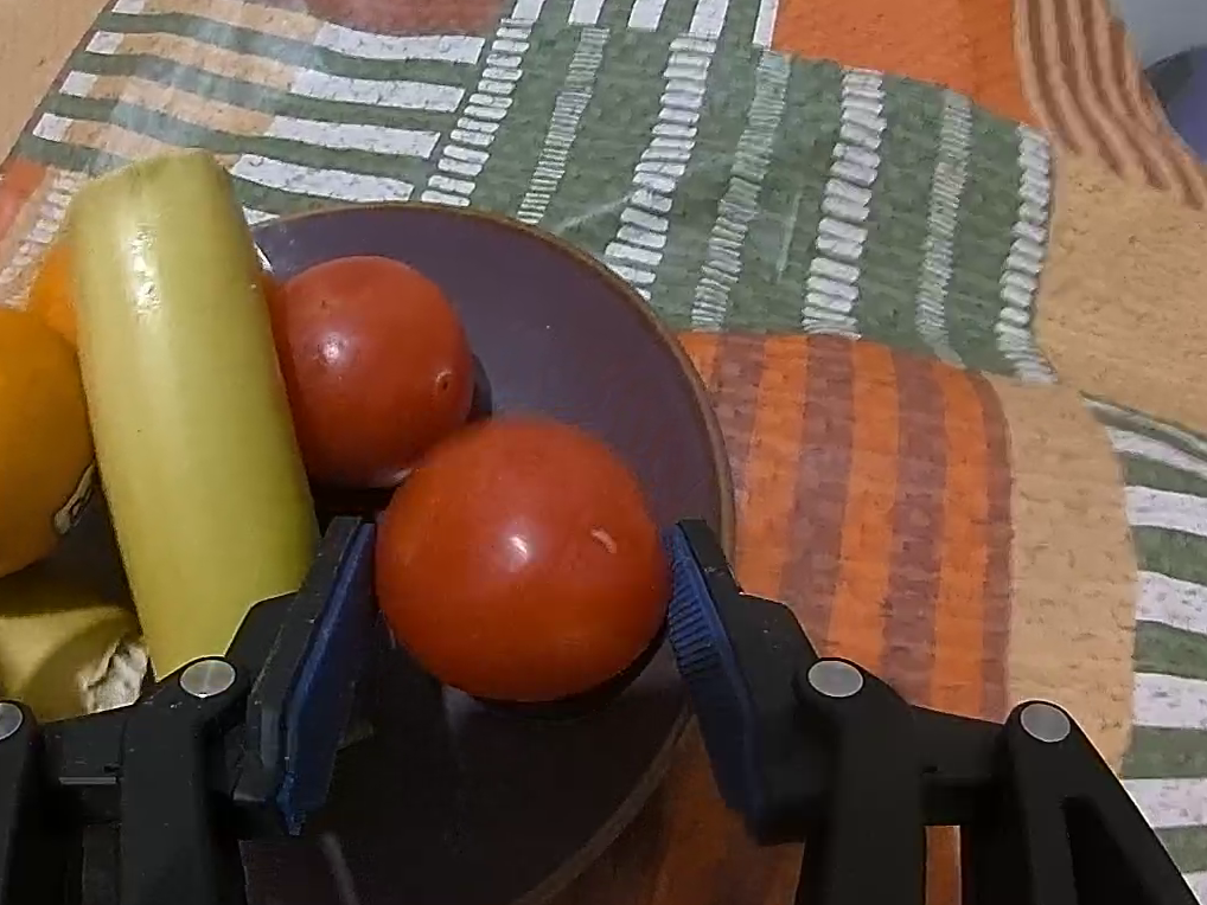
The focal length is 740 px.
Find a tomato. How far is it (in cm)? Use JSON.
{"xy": [519, 547], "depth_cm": 10.0}
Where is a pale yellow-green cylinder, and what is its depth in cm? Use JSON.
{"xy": [196, 451], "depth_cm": 11.0}
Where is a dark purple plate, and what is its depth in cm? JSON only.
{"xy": [466, 809], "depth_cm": 10.9}
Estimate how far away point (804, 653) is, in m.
0.081
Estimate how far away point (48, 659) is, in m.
0.109
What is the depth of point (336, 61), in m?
0.286
